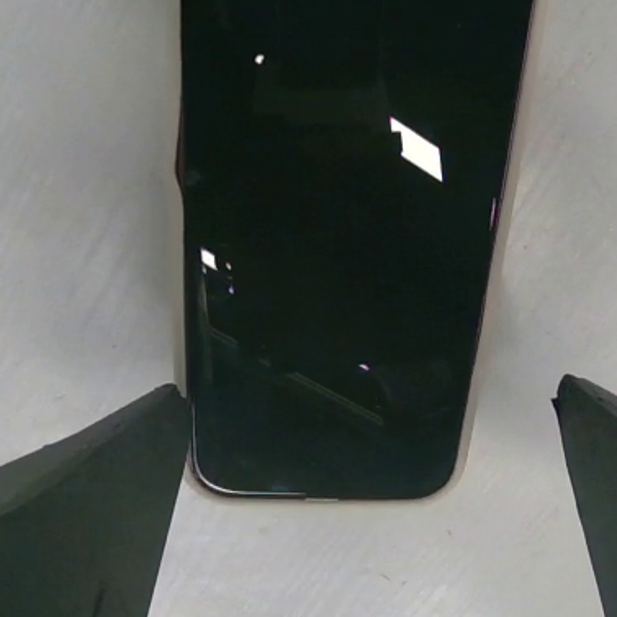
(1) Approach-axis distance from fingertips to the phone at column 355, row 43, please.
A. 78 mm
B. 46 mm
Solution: B
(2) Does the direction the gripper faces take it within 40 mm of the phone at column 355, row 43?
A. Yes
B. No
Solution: B
